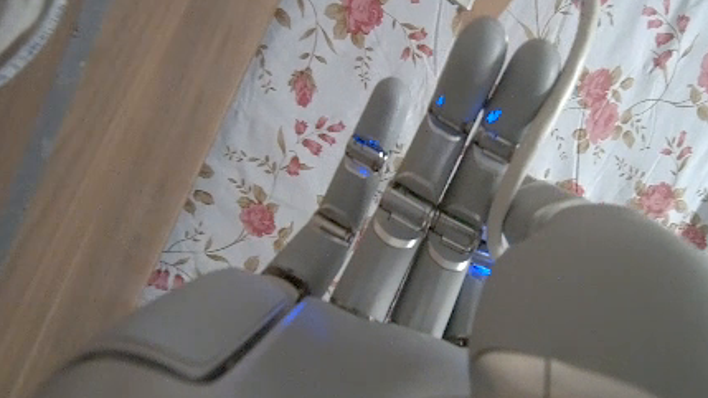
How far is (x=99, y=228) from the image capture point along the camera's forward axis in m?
0.385

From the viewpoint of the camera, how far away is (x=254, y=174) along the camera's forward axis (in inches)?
22.03

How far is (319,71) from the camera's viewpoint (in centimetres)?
54.1

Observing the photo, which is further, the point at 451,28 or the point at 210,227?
the point at 210,227

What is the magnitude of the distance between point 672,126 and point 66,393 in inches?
28.19

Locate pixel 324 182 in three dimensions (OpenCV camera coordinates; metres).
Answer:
(-0.038, -0.020, 0.557)

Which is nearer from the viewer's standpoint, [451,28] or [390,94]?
[390,94]

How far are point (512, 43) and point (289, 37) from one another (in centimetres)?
30.8

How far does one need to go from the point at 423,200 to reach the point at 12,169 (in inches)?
10.81

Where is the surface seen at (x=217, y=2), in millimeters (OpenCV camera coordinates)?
(-119, -163, 388)

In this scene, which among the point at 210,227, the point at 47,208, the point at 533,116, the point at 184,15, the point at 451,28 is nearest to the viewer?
the point at 533,116

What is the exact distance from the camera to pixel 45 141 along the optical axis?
0.928ft

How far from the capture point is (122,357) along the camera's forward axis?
61 mm

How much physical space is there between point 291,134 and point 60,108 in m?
0.289

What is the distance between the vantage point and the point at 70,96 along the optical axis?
0.935ft

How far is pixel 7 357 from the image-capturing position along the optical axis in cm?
34.8

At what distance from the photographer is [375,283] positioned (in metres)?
0.110
